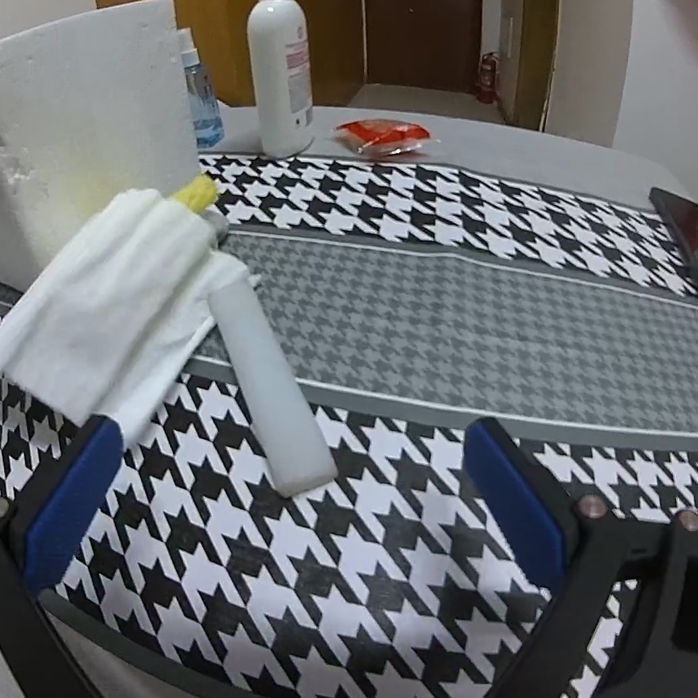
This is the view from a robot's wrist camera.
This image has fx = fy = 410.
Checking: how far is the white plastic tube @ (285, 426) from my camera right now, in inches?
About 5.9 inches.

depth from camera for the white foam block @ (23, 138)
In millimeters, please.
About 168 millimeters.

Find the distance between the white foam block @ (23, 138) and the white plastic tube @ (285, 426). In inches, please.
About 7.5 inches.

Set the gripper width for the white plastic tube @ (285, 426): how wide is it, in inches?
About 0.8 inches.

